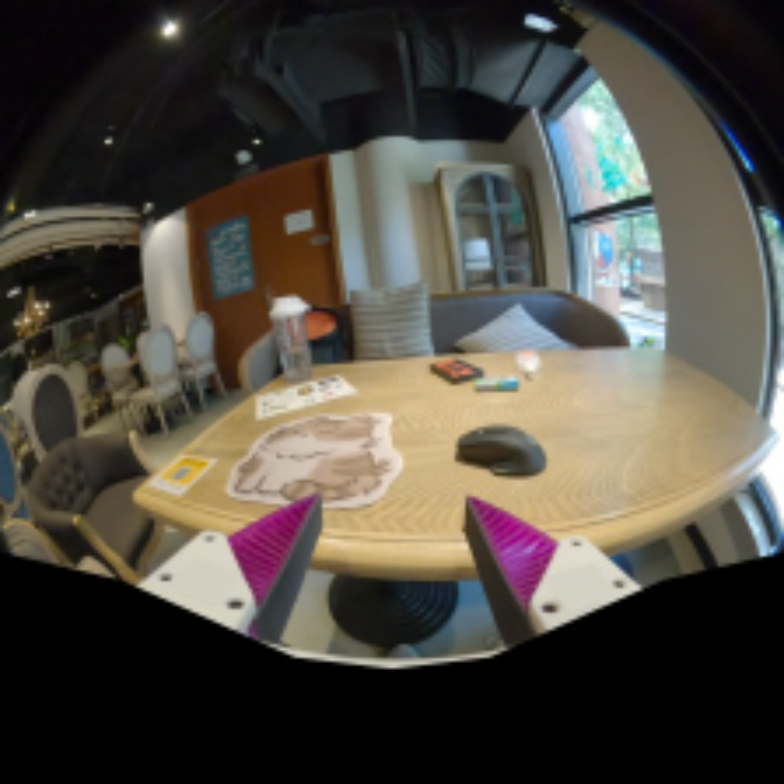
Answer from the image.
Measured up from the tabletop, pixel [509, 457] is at 1.7 cm.
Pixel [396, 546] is 0.0 cm above the tabletop.
